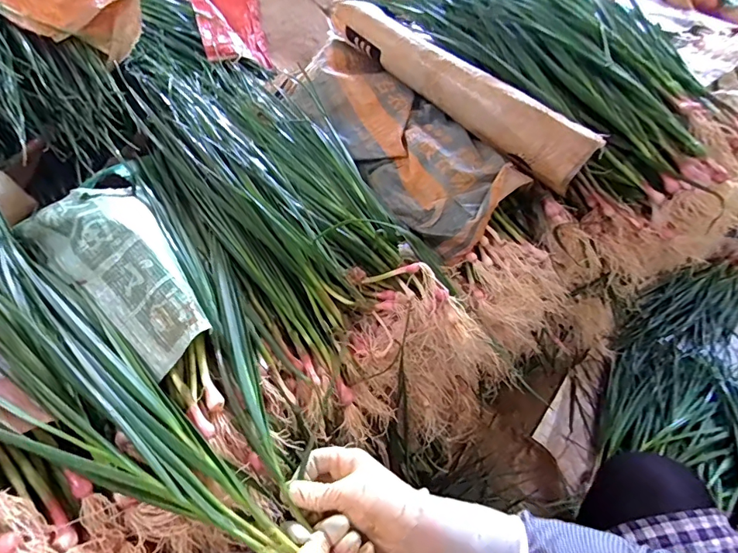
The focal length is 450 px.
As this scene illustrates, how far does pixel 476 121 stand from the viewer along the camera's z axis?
637 mm

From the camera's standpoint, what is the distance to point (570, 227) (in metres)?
0.618

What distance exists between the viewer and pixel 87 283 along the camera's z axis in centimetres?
45.4

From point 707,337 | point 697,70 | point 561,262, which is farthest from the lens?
point 707,337

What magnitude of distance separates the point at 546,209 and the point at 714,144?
9.50 inches

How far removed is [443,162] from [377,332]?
0.792 ft

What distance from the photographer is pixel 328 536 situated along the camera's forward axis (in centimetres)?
35.7

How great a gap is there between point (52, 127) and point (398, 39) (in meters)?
0.506

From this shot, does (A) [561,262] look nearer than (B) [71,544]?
No

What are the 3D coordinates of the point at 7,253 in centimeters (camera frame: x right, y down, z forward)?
(-36.4, -2.3, 44.0)

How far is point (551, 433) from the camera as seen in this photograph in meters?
0.941

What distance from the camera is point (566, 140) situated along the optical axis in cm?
56.5

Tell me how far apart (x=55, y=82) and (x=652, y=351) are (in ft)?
4.277

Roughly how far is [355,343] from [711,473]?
71.3 centimetres

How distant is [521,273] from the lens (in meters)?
0.599

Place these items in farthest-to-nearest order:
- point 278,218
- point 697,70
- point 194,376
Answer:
point 697,70, point 278,218, point 194,376

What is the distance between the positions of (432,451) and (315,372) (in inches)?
13.41

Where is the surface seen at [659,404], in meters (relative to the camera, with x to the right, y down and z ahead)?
(0.584, 0.259, 0.923)

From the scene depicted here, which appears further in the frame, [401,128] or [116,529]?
[401,128]

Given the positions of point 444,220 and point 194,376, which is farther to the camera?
point 444,220

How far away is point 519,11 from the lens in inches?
26.71

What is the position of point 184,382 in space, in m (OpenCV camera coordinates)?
(-0.175, 0.101, 0.419)

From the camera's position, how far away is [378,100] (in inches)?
26.77
